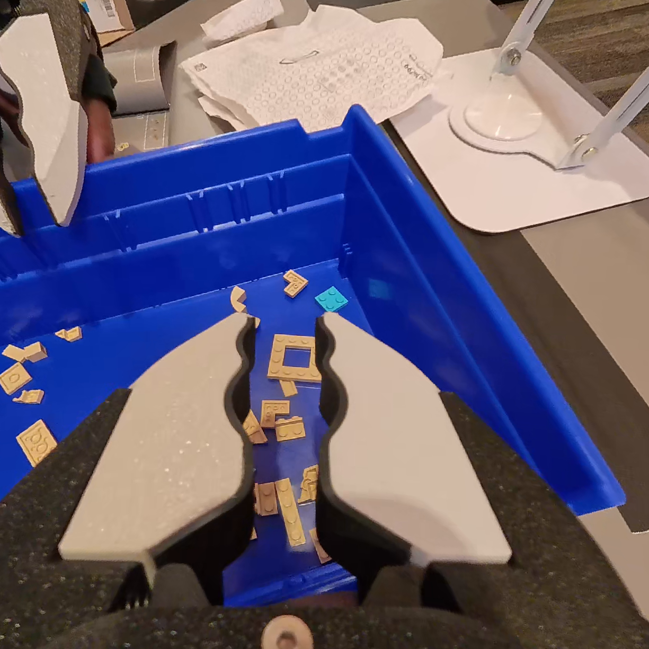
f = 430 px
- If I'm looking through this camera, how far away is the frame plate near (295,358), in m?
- Around 0.26 m.
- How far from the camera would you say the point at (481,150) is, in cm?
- Around 37 cm.
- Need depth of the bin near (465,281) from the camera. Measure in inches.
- Around 7 in.
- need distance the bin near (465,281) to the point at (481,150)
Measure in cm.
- Around 25 cm.
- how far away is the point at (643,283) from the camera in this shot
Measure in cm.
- Around 30 cm.
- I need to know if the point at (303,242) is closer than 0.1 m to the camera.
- No.
